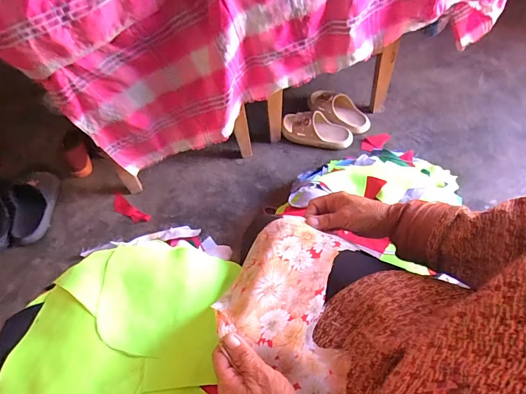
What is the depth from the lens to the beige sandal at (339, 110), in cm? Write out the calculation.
Edges: (312, 93), (370, 126)
Physical size across the line of sight ~ 21.3 cm
Apparent size = sqrt((370 - 312)**2 + (126 - 93)**2) = 67 px
Focal length ~ 360 px
Distance from the camera = focal length * physical size / apparent size = 360 * 21.3 / 67 = 114.4 cm
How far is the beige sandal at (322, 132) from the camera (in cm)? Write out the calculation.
Edges: (282, 125), (353, 136)
Physical size across the line of sight ~ 22.0 cm
Apparent size = sqrt((353 - 282)**2 + (136 - 125)**2) = 72 px
Distance from the camera = focal length * physical size / apparent size = 360 * 22.0 / 72 = 110.0 cm
